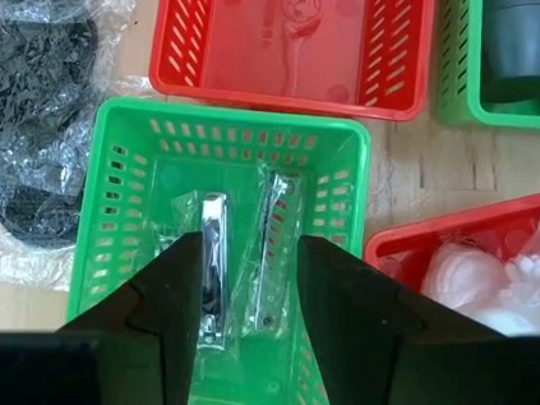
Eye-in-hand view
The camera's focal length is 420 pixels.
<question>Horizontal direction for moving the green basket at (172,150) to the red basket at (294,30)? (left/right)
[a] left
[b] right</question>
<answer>[b]</answer>
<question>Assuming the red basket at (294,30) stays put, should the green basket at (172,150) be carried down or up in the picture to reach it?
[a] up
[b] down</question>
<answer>[a]</answer>
